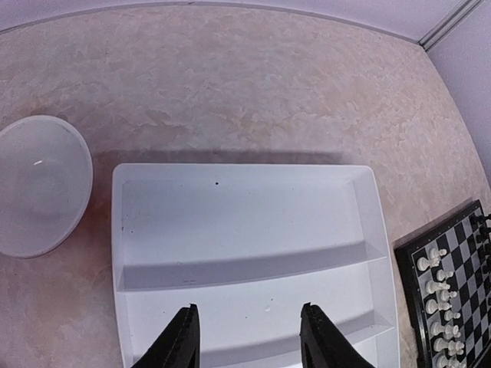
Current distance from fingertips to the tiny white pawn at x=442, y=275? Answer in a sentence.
Right now, the tiny white pawn at x=442, y=275 is 340 mm from the gripper tips.
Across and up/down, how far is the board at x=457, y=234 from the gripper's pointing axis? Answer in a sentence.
The alignment correction needed for the board at x=457, y=234 in the tool frame is 336 mm right and 131 mm down.
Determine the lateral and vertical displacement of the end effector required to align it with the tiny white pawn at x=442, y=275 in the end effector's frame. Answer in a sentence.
Aligning the claw with the tiny white pawn at x=442, y=275 in the gripper's frame takes 268 mm right and 153 mm down.
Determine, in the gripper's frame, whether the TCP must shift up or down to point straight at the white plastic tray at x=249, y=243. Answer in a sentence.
To aim directly at the white plastic tray at x=249, y=243, the end effector must shift, in its own frame, down.
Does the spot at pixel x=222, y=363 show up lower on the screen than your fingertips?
Yes.
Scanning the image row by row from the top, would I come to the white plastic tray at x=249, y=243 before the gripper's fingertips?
Yes.
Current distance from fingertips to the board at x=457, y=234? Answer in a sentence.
Right now, the board at x=457, y=234 is 413 mm from the gripper tips.
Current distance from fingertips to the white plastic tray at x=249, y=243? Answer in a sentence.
Right now, the white plastic tray at x=249, y=243 is 160 mm from the gripper tips.
